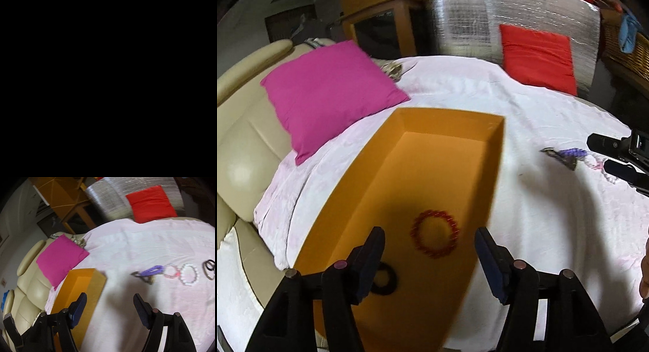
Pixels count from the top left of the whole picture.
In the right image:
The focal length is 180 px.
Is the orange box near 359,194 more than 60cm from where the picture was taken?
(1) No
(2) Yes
(1)
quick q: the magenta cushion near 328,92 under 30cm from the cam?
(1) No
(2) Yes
(1)
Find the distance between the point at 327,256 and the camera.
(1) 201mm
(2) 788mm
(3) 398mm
(1)
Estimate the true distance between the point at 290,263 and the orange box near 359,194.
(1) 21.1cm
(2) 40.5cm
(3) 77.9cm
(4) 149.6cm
(1)
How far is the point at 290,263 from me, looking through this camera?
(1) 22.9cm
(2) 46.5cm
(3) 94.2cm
(1)
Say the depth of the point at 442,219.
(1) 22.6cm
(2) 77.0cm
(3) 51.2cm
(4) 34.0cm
(1)
